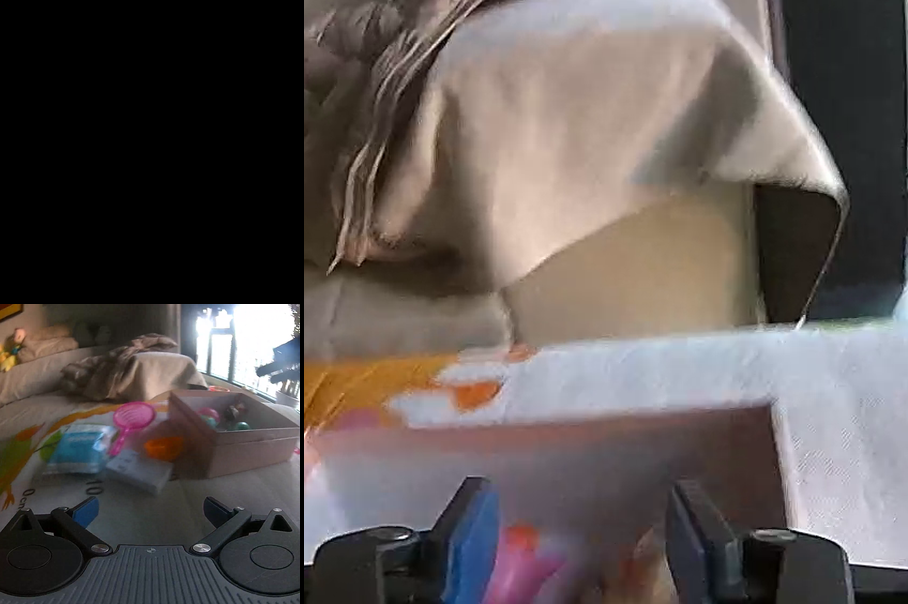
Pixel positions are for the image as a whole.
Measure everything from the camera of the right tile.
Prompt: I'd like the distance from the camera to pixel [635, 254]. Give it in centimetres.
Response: The depth of pixel [635, 254] is 67.6 centimetres.

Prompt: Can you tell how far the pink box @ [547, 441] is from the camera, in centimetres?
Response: From where the picture was taken, the pink box @ [547, 441] is about 30.5 centimetres away.

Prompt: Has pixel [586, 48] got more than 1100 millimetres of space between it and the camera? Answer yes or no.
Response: no

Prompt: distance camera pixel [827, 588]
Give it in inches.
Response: The z-distance from the camera to pixel [827, 588] is 3.3 inches.

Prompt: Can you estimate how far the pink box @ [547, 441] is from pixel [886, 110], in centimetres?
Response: The Euclidean distance from pixel [886, 110] to the pink box @ [547, 441] measures 104.3 centimetres.

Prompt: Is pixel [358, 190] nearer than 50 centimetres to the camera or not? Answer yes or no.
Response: no

